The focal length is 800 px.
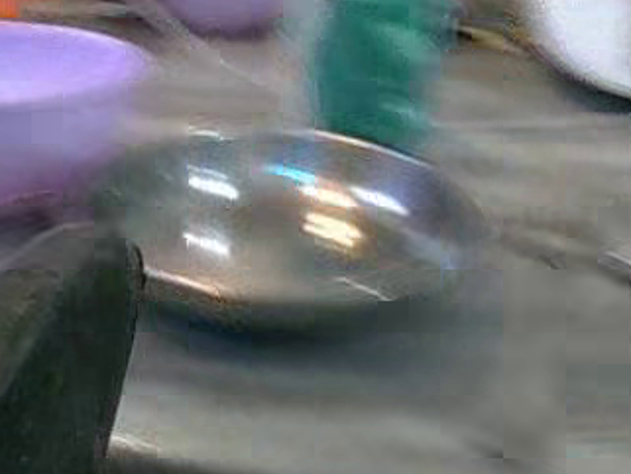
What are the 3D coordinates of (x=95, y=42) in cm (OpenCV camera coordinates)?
(-10.8, -9.6, 38.8)

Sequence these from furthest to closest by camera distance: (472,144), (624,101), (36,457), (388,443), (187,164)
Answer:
1. (624,101)
2. (472,144)
3. (187,164)
4. (388,443)
5. (36,457)

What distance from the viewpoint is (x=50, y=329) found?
0.071 m

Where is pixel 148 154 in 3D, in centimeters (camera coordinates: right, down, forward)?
(-7.2, -3.6, 34.2)

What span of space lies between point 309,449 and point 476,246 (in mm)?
104

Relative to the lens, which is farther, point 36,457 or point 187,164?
point 187,164

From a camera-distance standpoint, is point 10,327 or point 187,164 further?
point 187,164

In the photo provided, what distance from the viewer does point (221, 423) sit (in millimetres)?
234

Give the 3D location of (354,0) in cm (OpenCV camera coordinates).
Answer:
(1.8, -10.8, 36.1)

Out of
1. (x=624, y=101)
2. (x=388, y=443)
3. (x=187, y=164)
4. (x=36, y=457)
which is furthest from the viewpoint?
(x=624, y=101)

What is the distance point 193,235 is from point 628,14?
1.264 ft

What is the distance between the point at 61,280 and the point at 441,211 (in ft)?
0.863

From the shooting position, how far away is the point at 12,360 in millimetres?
66

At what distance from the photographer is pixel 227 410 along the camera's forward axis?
23.9 cm

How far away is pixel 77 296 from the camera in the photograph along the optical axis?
0.257ft

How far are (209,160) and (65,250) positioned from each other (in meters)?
0.278

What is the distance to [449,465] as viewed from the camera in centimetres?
22.4

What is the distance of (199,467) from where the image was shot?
22.1 cm

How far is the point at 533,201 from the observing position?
0.398 m

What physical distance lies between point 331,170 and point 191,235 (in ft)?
0.244

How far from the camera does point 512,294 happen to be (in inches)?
12.21

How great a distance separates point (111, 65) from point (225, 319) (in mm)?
179

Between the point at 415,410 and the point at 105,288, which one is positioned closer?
the point at 105,288
